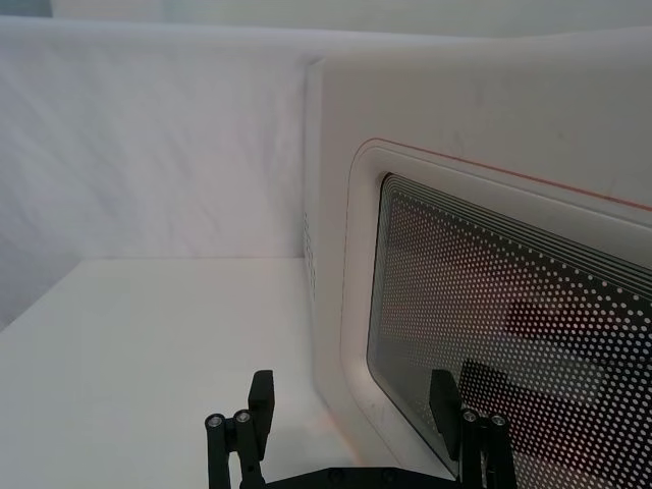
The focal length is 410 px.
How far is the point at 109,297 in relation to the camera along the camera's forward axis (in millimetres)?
448

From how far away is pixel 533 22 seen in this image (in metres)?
0.58

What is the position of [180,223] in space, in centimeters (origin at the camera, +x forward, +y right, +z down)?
(53.8, -19.9, -2.9)

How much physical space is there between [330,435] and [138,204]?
15.58 inches

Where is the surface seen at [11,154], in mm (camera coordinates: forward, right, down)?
(480, -382, -109)

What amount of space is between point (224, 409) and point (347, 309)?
130 millimetres

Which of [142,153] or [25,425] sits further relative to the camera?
[142,153]

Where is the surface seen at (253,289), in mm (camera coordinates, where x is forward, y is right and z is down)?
(478, -91, 53)

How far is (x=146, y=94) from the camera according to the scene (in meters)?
0.47

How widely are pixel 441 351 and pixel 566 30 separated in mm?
621

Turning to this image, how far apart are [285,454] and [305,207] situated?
323mm

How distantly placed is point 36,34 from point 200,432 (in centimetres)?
45.7

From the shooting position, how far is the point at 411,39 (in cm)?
49.9

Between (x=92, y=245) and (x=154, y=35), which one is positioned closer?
(x=154, y=35)

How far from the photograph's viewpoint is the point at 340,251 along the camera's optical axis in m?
0.24

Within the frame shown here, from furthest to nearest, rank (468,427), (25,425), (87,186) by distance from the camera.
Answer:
1. (87,186)
2. (25,425)
3. (468,427)

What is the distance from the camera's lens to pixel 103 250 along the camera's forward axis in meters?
0.54

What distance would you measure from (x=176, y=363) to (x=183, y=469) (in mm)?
111

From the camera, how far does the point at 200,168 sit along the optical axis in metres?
0.51

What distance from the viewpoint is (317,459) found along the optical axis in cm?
25.5

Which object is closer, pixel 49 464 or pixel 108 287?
pixel 49 464

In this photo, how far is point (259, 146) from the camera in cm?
50.9

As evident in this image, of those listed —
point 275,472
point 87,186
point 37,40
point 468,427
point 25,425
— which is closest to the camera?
point 468,427
